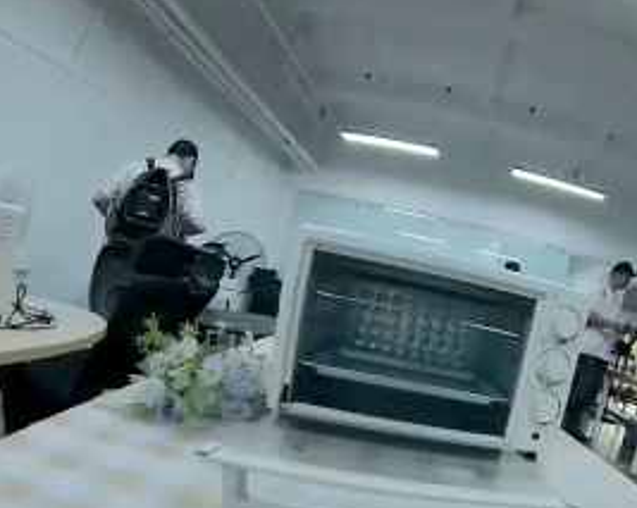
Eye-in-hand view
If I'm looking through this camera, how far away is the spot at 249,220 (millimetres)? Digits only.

6044

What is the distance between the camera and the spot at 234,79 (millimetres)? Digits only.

4274

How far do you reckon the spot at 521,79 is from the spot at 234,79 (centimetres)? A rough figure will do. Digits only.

332

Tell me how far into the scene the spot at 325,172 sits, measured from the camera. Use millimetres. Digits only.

6492

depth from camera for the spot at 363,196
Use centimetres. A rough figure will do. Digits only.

621

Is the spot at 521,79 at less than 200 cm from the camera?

No

